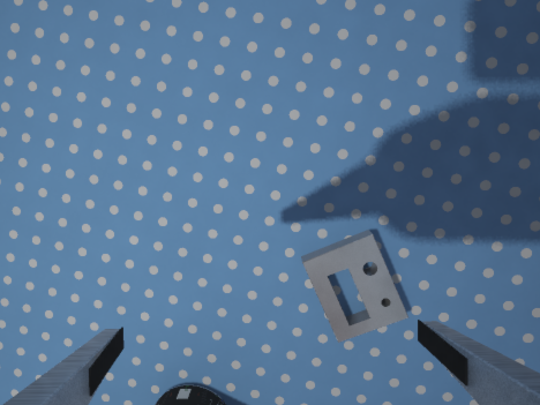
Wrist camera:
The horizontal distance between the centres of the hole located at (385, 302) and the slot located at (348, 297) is 0.028 m.
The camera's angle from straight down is 10°.
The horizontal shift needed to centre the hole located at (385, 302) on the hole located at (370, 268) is 0.029 m.
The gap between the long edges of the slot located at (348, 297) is 0.017 m.
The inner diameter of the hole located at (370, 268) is 0.011 m.
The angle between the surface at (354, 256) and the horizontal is 0°.
